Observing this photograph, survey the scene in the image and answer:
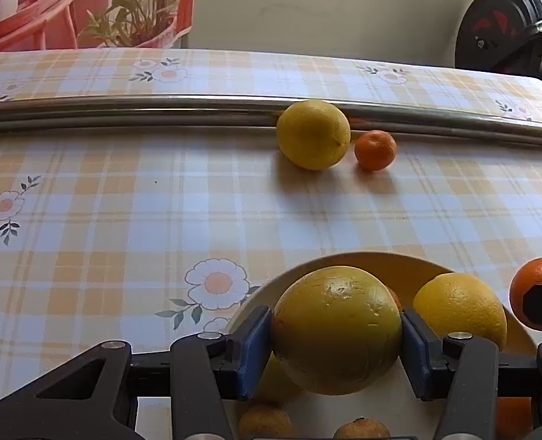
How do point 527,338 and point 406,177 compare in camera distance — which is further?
point 406,177

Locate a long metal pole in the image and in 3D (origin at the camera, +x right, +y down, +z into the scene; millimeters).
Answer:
(77, 107), at (-171, -95, 347)

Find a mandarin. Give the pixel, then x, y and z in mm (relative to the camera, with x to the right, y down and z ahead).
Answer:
[376,151], at (86, -57, 352)

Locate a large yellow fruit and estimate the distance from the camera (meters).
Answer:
(335,329), 0.125 meters

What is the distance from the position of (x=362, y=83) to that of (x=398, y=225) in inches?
8.97

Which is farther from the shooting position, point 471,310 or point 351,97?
point 351,97

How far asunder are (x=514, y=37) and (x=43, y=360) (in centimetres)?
133.1

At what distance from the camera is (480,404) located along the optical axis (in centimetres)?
6.6

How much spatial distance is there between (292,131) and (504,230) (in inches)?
7.81

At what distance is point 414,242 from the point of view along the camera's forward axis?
31.7cm

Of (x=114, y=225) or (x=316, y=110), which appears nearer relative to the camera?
(x=114, y=225)

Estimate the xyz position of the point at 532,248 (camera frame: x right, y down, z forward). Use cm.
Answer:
(22.0, 2.5, 32.4)

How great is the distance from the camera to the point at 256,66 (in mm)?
485

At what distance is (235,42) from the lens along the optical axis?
4.634ft

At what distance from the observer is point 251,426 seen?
18.5cm

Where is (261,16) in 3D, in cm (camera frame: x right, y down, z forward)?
(-4.8, -68.2, 136.5)

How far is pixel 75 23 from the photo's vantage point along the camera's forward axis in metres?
0.780

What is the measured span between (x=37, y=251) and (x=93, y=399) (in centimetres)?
23.4

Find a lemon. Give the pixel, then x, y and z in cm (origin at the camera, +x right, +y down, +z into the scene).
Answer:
(313, 134), at (3.2, -6.4, 32.6)

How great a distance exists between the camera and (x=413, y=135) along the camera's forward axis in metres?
0.418

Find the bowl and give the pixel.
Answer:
(370, 260)

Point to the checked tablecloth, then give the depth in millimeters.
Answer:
(107, 214), 300 millimeters

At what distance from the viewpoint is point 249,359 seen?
11.0cm
